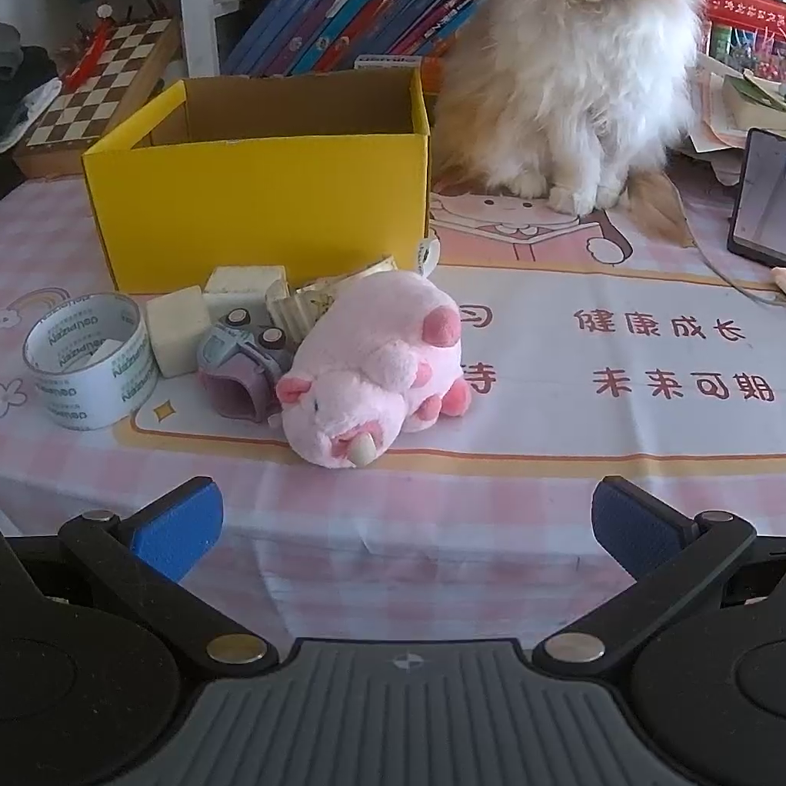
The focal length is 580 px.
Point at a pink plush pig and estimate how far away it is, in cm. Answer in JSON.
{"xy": [378, 365], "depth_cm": 26.2}
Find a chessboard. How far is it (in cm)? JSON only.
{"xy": [139, 53], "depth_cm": 64.6}
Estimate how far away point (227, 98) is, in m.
0.508
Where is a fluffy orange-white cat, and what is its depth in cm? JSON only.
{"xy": [567, 74], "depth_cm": 40.8}
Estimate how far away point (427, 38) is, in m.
0.708
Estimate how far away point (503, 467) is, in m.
0.288
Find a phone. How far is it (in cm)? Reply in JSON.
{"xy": [771, 195], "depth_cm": 46.9}
